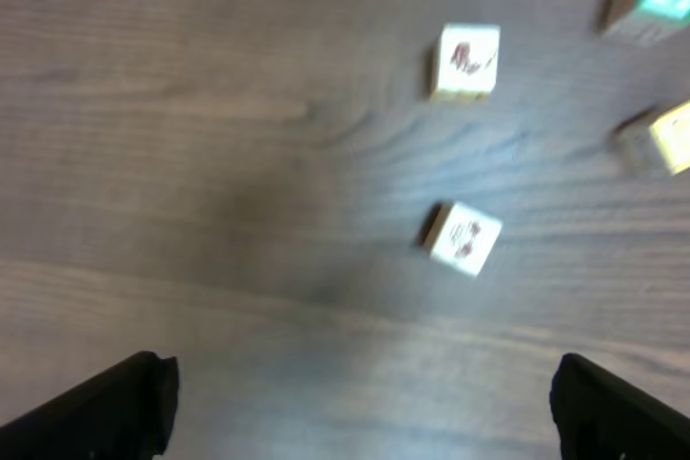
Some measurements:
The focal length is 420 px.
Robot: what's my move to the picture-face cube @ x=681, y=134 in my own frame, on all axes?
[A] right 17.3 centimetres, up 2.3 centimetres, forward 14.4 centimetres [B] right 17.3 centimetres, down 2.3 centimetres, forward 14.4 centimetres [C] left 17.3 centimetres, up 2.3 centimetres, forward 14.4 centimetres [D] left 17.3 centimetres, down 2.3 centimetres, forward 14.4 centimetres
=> A
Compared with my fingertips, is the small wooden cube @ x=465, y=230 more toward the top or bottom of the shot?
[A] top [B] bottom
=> A
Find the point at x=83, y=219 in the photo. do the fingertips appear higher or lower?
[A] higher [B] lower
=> B
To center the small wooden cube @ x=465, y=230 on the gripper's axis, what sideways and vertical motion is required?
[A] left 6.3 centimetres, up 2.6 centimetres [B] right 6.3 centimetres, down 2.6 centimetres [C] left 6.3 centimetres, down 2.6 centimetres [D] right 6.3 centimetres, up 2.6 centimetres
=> B
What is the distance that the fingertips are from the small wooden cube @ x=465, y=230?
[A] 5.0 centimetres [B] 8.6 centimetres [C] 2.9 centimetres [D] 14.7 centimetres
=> D
